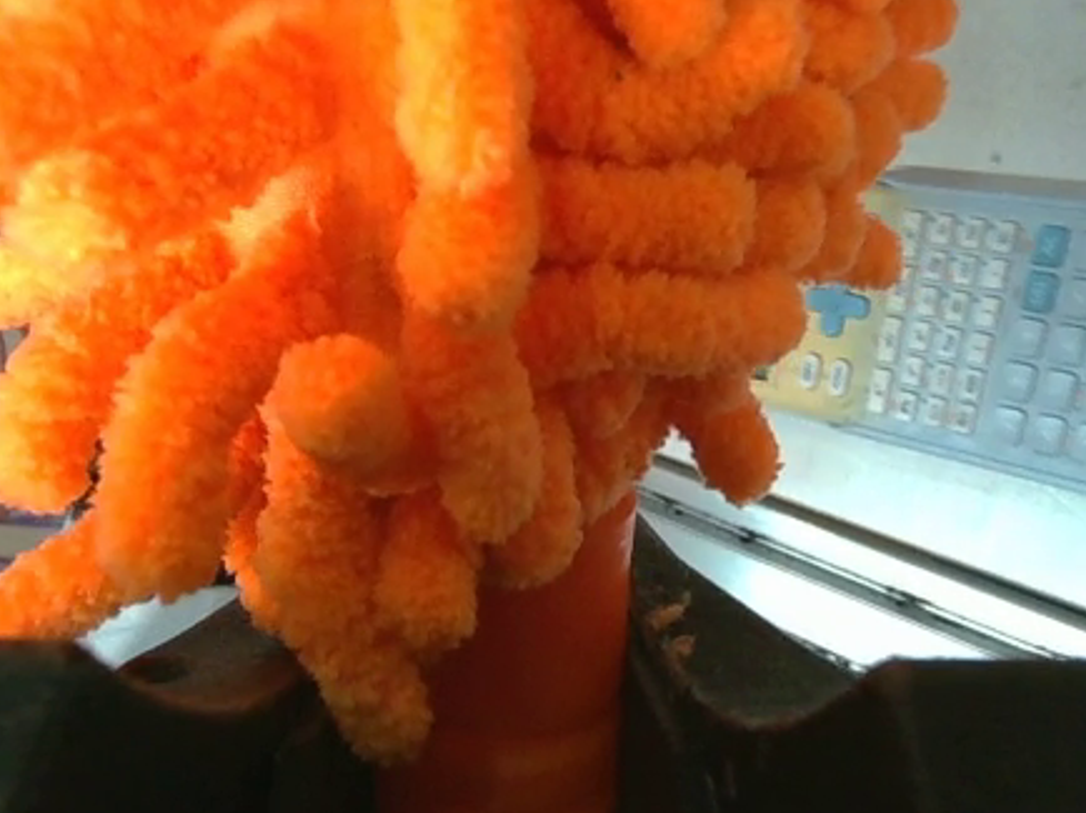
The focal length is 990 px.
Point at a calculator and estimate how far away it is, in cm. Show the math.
Location: (1047, 338)
Endpoints: (967, 462), (1040, 181)
Size in pixels = sqrt((1040 - 967)**2 + (462 - 181)**2) = 290 px
Physical size ~ 8.4 cm
Distance from the camera = focal length * physical size / size in pixels = 990 * 8.4 / 290 = 28.7 cm
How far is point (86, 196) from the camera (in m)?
0.06
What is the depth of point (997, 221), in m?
0.29
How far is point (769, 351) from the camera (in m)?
0.08
